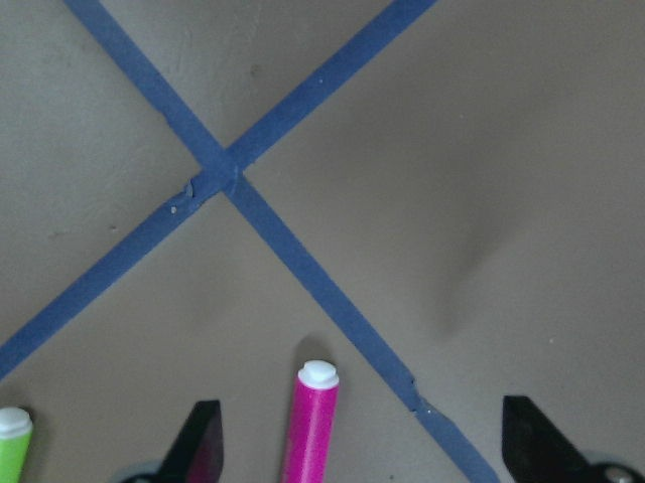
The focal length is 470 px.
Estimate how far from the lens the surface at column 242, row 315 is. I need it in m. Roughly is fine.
0.17 meters
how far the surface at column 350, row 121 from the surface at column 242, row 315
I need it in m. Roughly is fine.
0.08 meters
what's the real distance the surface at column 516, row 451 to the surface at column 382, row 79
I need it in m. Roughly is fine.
0.12 meters
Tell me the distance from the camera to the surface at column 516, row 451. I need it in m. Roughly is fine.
0.14 meters
